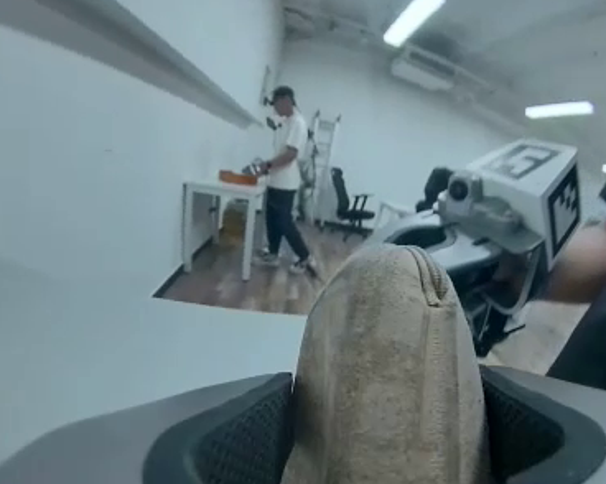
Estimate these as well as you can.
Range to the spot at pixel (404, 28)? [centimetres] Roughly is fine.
244

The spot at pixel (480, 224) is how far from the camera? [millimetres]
146

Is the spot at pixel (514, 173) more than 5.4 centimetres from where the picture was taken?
Yes.

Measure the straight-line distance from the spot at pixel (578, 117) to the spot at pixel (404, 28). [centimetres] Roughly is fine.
287

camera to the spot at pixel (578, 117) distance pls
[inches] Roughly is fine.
77

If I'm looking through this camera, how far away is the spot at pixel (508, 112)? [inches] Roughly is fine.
123

